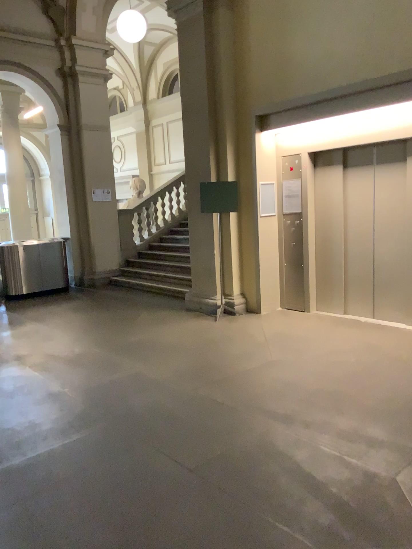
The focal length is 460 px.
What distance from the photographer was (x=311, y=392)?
3.58 meters

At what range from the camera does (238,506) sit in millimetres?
2287

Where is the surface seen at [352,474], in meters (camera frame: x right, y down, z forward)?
(0.80, 1.12, 2.49)

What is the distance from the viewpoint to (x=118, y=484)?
2510 mm

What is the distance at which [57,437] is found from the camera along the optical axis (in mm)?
3066

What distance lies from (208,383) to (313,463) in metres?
1.40

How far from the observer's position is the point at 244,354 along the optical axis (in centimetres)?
458

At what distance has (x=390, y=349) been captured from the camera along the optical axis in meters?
4.46

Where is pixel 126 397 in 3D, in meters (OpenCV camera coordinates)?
(-0.63, 1.04, 3.68)

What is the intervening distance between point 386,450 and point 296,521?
33.6 inches

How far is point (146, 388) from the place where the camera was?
3.84 m

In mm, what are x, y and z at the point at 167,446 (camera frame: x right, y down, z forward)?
(-239, 1128, 2889)

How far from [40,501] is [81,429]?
788mm

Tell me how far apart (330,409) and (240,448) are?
82 centimetres

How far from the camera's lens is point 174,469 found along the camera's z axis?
263 cm

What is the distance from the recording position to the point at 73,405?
11.7 feet
